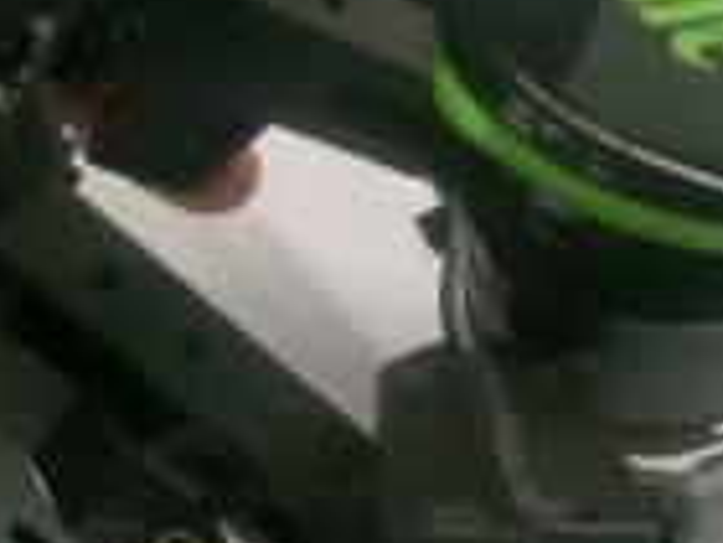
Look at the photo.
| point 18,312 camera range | 8.6 centimeters |
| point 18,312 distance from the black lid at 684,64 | 5.4 centimeters |
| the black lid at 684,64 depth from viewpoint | 8.6 centimeters |
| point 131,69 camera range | 11.7 centimeters |
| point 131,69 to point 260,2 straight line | 1.9 centimeters |
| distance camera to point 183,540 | 8.2 centimeters |
